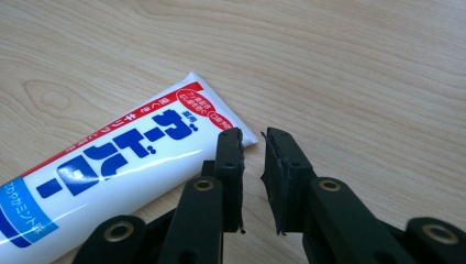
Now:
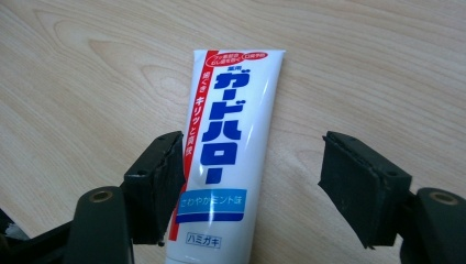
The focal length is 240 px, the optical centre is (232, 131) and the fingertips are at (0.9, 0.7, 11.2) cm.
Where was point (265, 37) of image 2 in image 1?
[157, 51]
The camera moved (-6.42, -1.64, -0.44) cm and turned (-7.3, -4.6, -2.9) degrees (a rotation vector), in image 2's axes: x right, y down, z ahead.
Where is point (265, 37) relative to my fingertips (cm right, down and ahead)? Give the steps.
In image 1: (157, 51)
Lens distortion: small
Without the rotation = (157, 51) rotated by (7.3, 4.6, 2.9) degrees = (179, 14)
Shift in x = 179 - 265 = -86 px
Pixels from centre = 179 - 232 = -53 px
Depth = (focal length * move right - pixels from centre * move ahead) / shift = (240 * (-6.42) - (-53) * (-0.44)) / (-86) = (-1540.8 - 23.32) / (-86) = -1564.12 / (-86) = 18.2 cm
Right of the camera = (x - centre x) * depth / focal length = (265 - 232) * 18.2 / 240 = 2.5 cm
Down from the camera = (y - centre y) * depth / focal length = (37 - 131) * 18.2 / 240 = -7.1 cm
From the fingertips = (right, down, depth) - fingertips = (2.5, -7.1, 18.2) - (0.9, 0.7, 11.2) = (1.6, -7.8, 7.0) cm
Is that point where the fingertips would close? no
